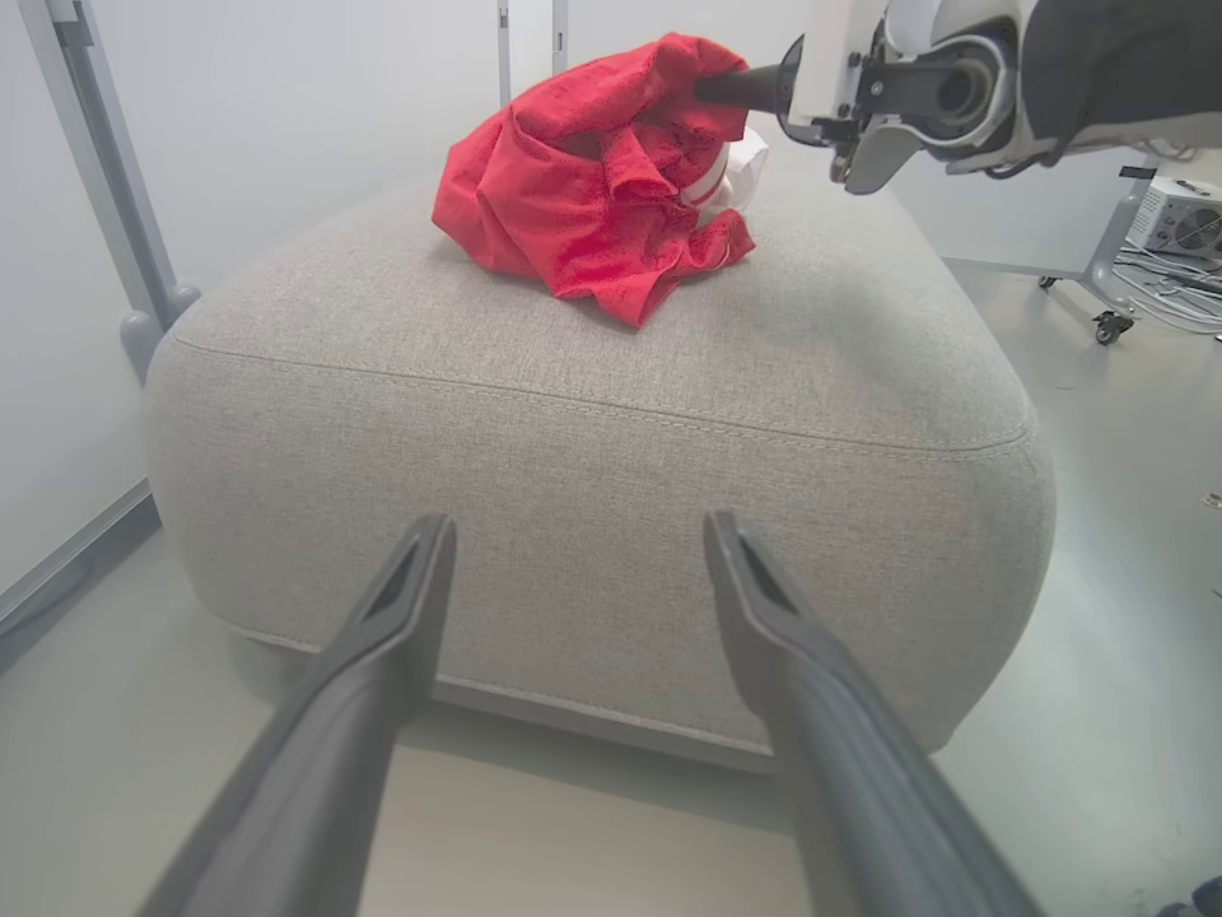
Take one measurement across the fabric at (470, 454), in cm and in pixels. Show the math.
Physical size ≈ 52.3 cm
Endpoints: (148, 457), (1044, 450)
Apparent size = √((1044 − 148)² + (457 − 450)²) = 896 px
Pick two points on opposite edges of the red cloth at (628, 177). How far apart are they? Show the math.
Physical size ≈ 16.0 cm
Endpoints: (490, 269), (734, 108)
Apparent size = √((734 − 490)² + (269 − 108)²) = 292 px
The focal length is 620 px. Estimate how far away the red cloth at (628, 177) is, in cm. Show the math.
Depth = focal length × physical size ÷ apparent size = 620 × 16.0 ÷ 292 = 34.0 cm
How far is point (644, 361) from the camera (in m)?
0.326
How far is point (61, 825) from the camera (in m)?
0.456
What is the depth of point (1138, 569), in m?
0.716
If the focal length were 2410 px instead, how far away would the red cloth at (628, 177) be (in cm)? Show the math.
Depth = focal length × physical size ÷ apparent size = 2410 × 16.0 ÷ 292 = 132.1 cm
